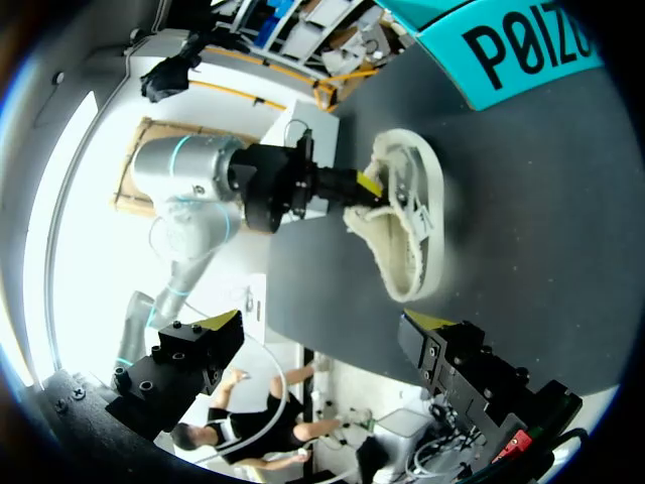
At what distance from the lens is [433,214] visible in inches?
9.72

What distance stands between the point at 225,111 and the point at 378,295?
6.949 ft

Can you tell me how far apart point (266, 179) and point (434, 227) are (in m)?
0.21

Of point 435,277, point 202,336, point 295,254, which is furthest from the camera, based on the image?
point 295,254

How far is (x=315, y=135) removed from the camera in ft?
1.65

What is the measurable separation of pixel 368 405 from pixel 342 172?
1484mm

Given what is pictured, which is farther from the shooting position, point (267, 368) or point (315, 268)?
point (267, 368)

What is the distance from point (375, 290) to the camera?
13.77 inches

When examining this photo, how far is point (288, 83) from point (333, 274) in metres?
2.24

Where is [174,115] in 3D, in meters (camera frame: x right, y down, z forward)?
(-1.356, -1.142, 1.370)

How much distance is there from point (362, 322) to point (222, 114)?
209.9cm

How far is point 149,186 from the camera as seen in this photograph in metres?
0.24

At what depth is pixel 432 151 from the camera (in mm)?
270

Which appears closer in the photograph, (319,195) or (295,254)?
(319,195)

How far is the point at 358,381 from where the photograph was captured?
1.22 metres

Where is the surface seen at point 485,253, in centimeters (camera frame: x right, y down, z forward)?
(19.5, 1.7, 20.1)

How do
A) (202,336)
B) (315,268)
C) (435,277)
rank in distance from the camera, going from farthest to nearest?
(315,268)
(435,277)
(202,336)

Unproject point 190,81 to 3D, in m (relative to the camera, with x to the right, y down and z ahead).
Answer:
(-0.955, -1.153, 1.010)

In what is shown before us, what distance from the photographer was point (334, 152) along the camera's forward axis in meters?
0.53

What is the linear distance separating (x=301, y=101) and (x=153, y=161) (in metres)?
0.40

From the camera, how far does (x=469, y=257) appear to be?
0.22 meters

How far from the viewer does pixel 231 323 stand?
0.09 metres

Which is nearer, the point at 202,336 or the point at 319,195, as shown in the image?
the point at 202,336
